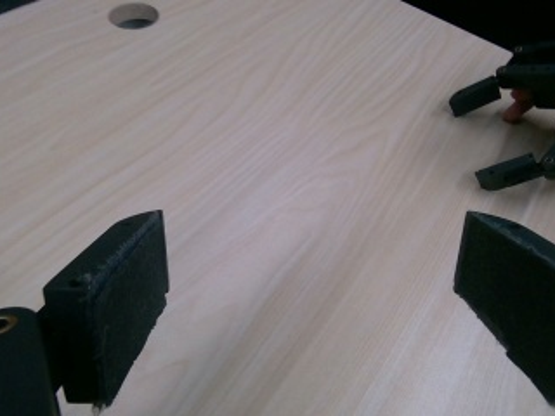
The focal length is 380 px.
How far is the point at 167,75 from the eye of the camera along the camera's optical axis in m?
0.339

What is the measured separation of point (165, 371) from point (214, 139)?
17.4 cm

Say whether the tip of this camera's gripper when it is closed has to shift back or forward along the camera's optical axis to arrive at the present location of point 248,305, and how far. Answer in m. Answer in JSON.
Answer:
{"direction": "forward", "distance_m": 0.117}

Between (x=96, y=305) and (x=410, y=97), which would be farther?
(x=410, y=97)

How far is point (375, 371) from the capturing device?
21.7 cm

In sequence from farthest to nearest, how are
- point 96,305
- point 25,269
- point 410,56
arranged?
point 410,56 → point 25,269 → point 96,305

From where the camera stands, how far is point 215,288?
23.4 centimetres

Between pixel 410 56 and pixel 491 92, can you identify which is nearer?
pixel 491 92

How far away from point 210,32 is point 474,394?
1.240 ft

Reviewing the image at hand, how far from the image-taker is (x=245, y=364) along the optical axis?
0.695ft

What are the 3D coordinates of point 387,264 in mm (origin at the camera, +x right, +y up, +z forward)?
(75, -38, 256)

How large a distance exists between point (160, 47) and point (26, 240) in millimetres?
217

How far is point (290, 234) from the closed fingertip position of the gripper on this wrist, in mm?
147

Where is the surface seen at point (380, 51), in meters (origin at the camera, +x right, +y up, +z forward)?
(0.108, 0.165, 0.393)

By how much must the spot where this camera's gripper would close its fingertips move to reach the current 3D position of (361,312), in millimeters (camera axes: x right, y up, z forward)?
(42, -58, 122)

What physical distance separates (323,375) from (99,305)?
7.00 inches

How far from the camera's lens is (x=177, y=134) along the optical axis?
301 millimetres

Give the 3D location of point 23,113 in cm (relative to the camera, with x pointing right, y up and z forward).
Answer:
(-20.1, 7.5, 29.7)

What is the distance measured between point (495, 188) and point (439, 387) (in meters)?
0.160

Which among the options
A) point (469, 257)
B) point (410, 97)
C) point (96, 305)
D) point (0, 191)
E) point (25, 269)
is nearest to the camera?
point (96, 305)

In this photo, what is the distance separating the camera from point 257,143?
305mm

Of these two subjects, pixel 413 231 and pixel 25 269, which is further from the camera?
pixel 413 231

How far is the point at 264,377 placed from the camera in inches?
8.23

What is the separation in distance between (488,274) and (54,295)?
0.282 feet

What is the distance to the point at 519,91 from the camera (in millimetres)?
320

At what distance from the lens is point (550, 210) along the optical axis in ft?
0.974

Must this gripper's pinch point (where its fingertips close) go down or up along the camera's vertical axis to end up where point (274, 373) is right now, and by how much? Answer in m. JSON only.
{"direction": "down", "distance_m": 0.085}
